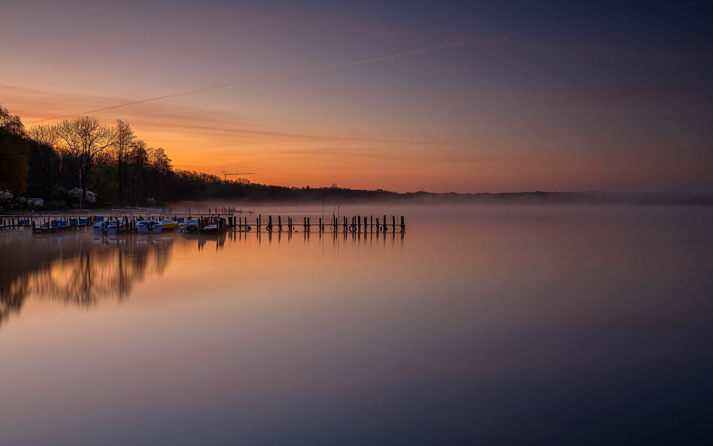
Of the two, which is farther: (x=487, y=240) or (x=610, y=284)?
(x=487, y=240)

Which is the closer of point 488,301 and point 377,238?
point 488,301

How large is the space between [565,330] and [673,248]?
30.4m

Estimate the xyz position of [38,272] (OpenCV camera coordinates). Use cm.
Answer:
(-1375, 214, 2258)

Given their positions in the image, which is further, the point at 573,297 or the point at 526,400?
the point at 573,297

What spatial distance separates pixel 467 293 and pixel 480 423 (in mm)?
12111

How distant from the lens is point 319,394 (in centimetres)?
986

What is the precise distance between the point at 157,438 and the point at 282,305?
980 centimetres

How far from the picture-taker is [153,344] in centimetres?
1284

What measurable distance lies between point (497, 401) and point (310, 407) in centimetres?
344

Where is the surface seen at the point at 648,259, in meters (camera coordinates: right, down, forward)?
(18.19, 2.25, 32.56)

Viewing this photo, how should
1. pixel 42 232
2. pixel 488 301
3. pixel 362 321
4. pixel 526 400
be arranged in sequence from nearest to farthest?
pixel 526 400 → pixel 362 321 → pixel 488 301 → pixel 42 232

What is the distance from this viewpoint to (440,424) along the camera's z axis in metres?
8.70

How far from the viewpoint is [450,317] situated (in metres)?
16.4

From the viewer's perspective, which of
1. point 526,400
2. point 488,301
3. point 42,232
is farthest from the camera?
point 42,232

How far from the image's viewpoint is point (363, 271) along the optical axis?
86.4 ft

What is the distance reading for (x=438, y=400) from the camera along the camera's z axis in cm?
962

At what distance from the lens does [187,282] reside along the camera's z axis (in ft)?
71.6

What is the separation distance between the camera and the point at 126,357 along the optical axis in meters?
11.8

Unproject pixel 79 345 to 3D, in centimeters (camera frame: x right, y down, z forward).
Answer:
(-665, 295, 1255)

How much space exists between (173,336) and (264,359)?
3116mm

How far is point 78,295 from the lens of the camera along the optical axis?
1817 centimetres

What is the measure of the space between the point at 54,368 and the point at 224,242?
31610mm
